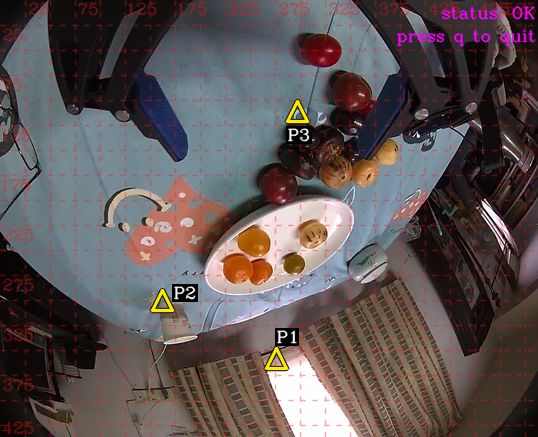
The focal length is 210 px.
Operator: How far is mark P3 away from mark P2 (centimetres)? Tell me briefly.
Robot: Roughly 38.7 cm in a straight line.
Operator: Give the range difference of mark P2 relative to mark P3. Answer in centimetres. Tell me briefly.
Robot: Estimated 15.7 cm.
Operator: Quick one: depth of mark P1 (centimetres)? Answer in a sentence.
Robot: It's about 92.9 cm away.
